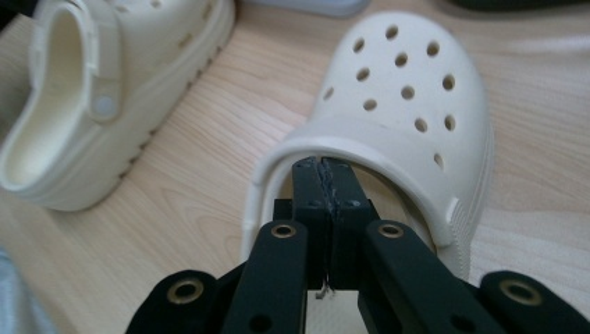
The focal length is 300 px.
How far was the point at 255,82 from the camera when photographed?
27.0 centimetres

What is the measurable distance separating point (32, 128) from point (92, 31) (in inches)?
4.44

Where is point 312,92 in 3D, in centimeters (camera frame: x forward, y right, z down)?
(24.7, 1.5, -6.1)

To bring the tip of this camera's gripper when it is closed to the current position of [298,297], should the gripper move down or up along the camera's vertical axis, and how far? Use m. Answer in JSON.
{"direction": "down", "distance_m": 0.017}

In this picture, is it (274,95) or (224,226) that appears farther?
(274,95)

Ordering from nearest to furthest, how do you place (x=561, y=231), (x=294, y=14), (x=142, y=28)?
(x=561, y=231) → (x=142, y=28) → (x=294, y=14)

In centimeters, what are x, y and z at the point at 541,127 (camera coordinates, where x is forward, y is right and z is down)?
(18.7, 15.4, -2.5)

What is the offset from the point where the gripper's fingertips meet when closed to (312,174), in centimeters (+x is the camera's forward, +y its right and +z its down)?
(-1.4, -0.3, -0.4)

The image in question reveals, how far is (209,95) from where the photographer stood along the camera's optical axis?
280 mm

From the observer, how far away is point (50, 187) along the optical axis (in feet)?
0.746

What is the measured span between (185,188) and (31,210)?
6.66 inches

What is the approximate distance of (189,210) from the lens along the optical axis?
235 millimetres

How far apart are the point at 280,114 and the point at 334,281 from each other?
18.3 centimetres

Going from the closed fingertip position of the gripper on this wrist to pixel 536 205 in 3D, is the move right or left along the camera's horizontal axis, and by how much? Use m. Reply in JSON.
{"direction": "right", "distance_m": 0.129}

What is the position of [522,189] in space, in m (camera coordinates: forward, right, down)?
(0.176, 0.134, 0.014)

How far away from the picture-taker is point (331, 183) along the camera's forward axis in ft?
0.297

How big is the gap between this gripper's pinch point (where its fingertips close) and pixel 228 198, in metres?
0.132

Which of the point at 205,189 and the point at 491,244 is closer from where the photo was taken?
the point at 491,244

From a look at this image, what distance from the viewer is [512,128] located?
7.54 inches

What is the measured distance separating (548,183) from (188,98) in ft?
0.925

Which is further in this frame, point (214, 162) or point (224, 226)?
point (214, 162)

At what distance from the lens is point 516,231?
0.169 m

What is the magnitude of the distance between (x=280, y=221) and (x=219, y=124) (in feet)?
0.662

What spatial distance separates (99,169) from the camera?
24.5 cm

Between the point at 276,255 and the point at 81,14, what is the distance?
0.238 metres

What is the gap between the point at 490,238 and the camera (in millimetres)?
171

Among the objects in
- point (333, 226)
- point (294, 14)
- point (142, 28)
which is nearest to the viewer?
point (333, 226)
